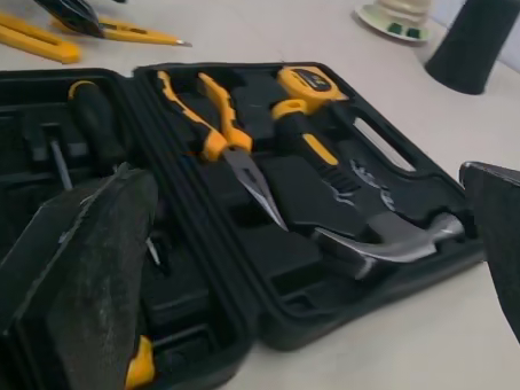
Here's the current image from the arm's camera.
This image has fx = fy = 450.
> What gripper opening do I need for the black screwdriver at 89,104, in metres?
0.021 m.
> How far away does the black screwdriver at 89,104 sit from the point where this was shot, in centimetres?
28.9 cm.
